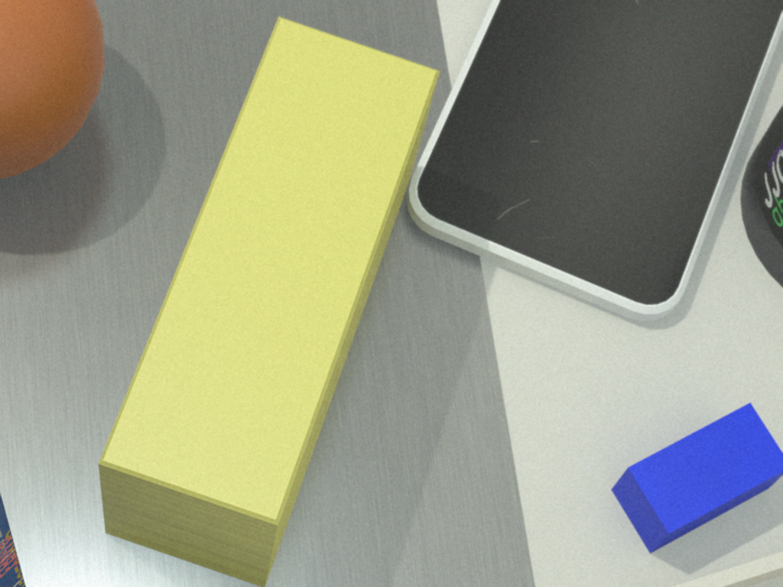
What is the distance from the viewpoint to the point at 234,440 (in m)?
0.417

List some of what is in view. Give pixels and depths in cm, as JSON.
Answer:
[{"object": "block", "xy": [265, 303], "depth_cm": 43.1}]

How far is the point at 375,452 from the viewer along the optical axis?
1.581ft

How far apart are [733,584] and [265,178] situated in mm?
151

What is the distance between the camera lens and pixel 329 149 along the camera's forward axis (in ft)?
1.467

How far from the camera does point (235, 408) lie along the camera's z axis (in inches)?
16.55

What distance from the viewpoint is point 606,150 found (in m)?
0.513

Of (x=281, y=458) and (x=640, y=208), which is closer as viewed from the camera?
(x=281, y=458)

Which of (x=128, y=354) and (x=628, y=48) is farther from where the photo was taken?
(x=628, y=48)

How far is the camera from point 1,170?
1.533 feet

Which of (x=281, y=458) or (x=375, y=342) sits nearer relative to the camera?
(x=281, y=458)

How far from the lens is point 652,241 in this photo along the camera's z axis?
50.4cm

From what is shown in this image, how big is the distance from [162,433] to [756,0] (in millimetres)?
225

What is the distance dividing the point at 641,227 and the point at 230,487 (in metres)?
0.149

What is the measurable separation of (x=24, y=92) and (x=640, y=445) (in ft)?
0.586

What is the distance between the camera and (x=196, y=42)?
52.1 cm

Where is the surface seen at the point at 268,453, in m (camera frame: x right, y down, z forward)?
(-0.027, 0.035, 0.417)

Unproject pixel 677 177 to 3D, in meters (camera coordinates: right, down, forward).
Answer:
(0.077, -0.031, 0.512)
